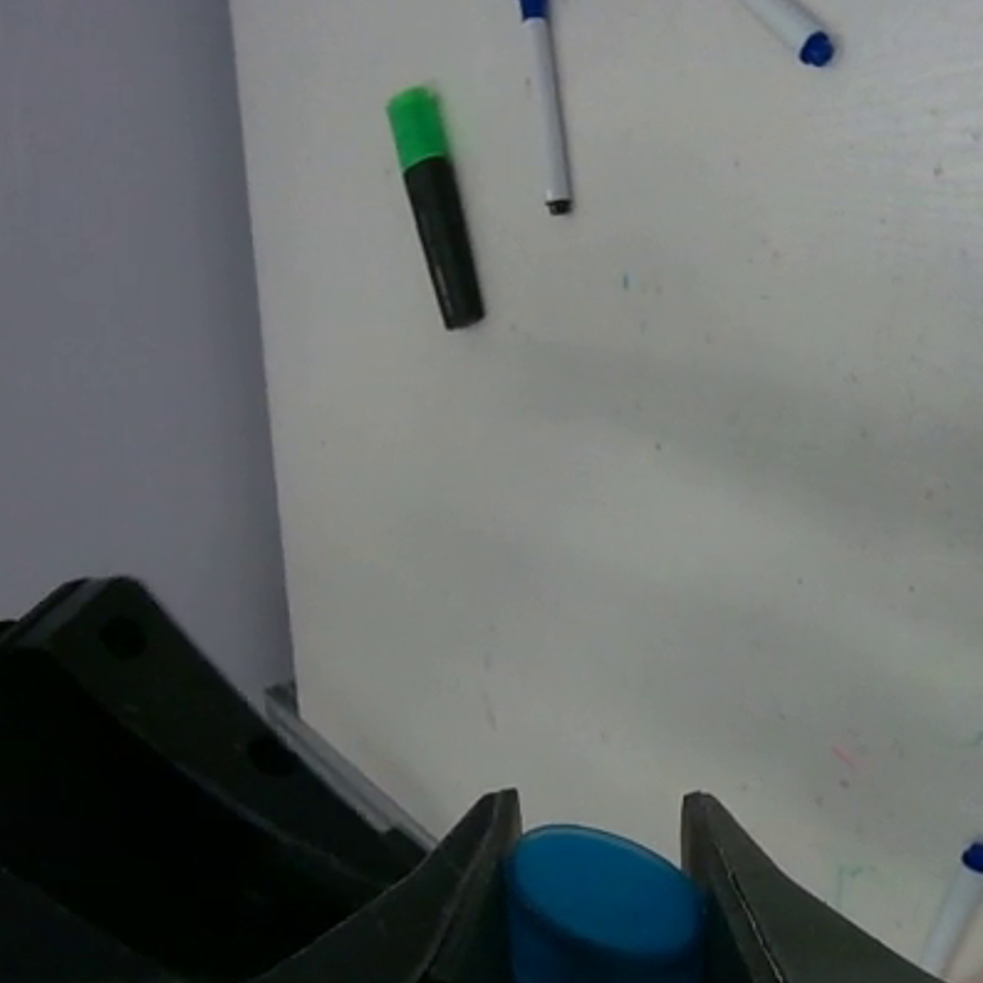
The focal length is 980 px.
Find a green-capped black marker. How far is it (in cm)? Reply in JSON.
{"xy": [414, 110], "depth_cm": 43.1}
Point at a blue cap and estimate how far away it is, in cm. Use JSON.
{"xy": [602, 914], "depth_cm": 11.9}
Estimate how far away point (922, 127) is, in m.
0.269
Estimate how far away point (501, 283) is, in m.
0.431
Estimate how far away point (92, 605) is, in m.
0.166
